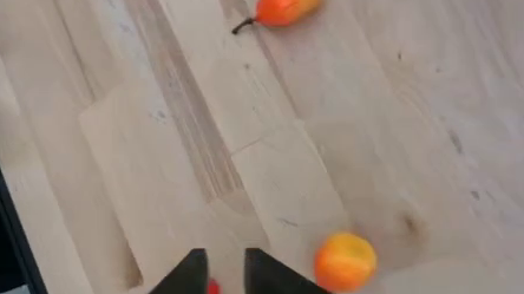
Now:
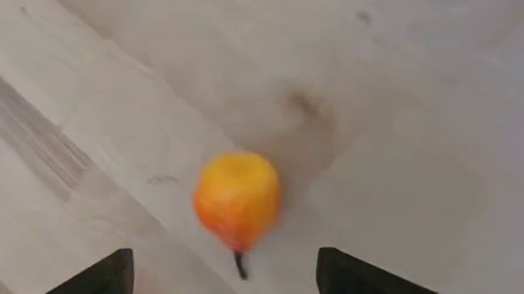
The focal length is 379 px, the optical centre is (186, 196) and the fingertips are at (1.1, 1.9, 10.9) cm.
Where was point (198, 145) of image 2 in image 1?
[326, 214]
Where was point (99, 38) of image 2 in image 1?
[294, 116]
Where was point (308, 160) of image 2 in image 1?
[396, 258]
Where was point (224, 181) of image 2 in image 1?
[346, 253]
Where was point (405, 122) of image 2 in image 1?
[470, 266]
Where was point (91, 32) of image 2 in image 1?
[290, 109]
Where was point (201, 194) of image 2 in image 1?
[325, 251]
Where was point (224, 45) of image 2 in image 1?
[378, 164]
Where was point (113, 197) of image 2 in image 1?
[246, 217]
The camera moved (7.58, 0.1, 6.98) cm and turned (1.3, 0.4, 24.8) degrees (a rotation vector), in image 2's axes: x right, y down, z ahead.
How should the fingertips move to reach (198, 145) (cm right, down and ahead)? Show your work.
Same point in image 1: (326, 214)
Lens distortion: small
Corrected for the turn = (326, 214) rotated by (-1.3, -0.4, -24.8) degrees = (320, 163)
Parallax in x = 320 - 198 = 122 px
Pixels from centre = 320 - 186 = 134 px
Depth = (focal length * move right - pixels from centre * move ahead) / parallax = (379 * 7.58 - 134 * 6.98) / 122 = (2872.82 - 935.32) / 122 = 1937.5 / 122 = 15.9 cm
Right of the camera = (x - centre x) * depth / focal length = (198 - 186) * 15.9 / 379 = 0.5 cm
Down from the camera = (y - centre y) * depth / focal length = (145 - 196) * 15.9 / 379 = -2.1 cm
Offset = (right, down, depth) - fingertips = (0.5, -2.1, 15.9) - (1.1, 1.9, 10.9) = (-0.6, -4.0, 5.0) cm
Between the fingers? no
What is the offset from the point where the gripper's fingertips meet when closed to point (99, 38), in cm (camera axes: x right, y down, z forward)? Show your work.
Same point in image 1: (294, 116)
Lens distortion: small
Corrected for the turn = (294, 116) rotated by (-1.3, -0.4, -24.8) degrees = (249, 88)
Parallax in x = 249 - 99 = 150 px
Pixels from centre = 249 - 186 = 63 px
Depth = (focal length * move right - pixels from centre * move ahead) / parallax = (379 * 7.58 - 63 * 6.98) / 150 = (2872.82 - 439.74) / 150 = 2433.08 / 150 = 16.2 cm
Right of the camera = (x - centre x) * depth / focal length = (99 - 186) * 16.2 / 379 = -3.7 cm
Down from the camera = (y - centre y) * depth / focal length = (38 - 196) * 16.2 / 379 = -6.8 cm
Offset = (right, down, depth) - fingertips = (-3.7, -6.8, 16.2) - (1.1, 1.9, 10.9) = (-4.8, -8.7, 5.3) cm
Between the fingers? no
